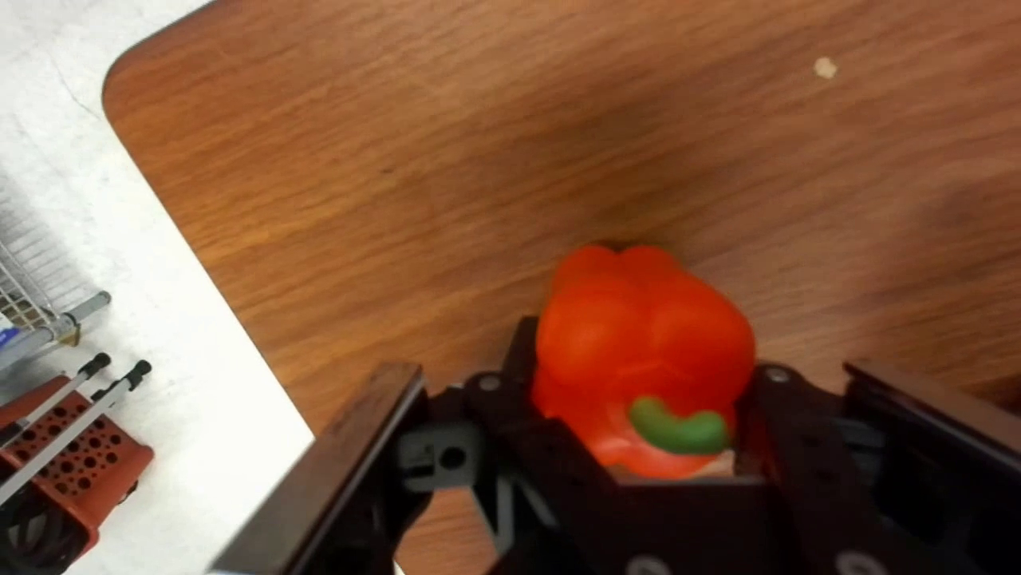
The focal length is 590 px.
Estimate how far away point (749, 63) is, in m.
0.153
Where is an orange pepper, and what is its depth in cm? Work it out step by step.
Pixel: (643, 340)
Endpoints: (539, 328), (742, 390)
Apparent span = √((742 − 539)² + (390 − 328)²) = 212 px
Physical span ≈ 4.6 cm
Depth = focal length × physical span / apparent span = 590 × 4.6 / 212 = 12.8 cm
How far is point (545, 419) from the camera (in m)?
0.108
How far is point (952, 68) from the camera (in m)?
0.148
